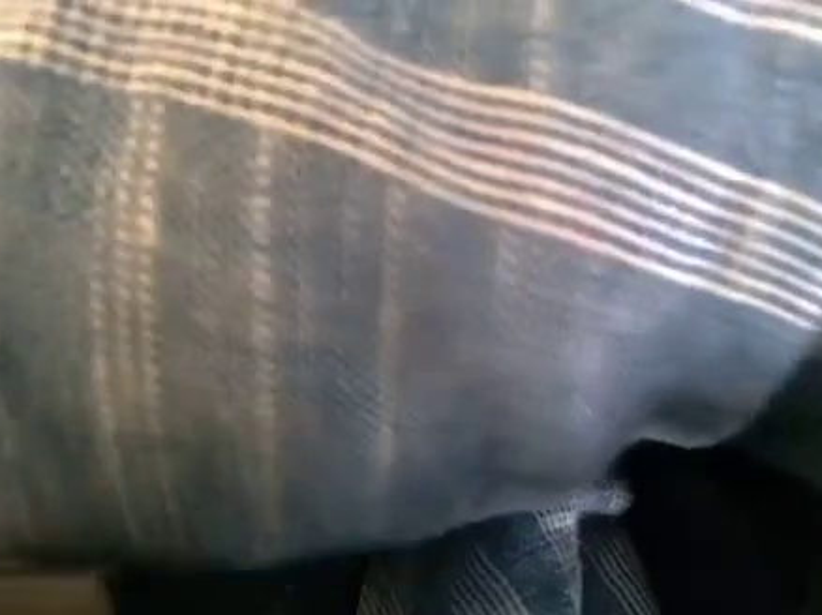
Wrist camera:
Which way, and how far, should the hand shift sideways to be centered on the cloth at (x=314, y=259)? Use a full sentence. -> The sideways correction needed to align the end effector with the cloth at (x=314, y=259) is 2.6 cm left.
